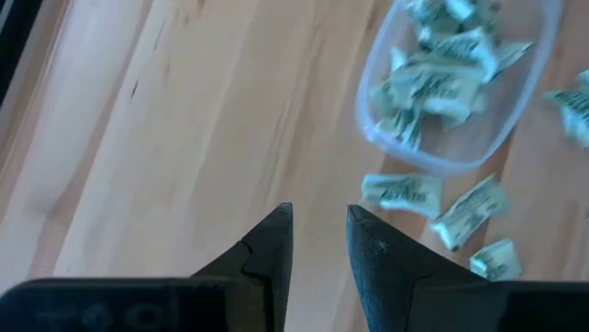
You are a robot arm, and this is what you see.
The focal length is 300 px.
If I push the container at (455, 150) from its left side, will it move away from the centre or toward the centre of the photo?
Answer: away from the centre
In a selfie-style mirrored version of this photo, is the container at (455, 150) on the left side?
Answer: yes
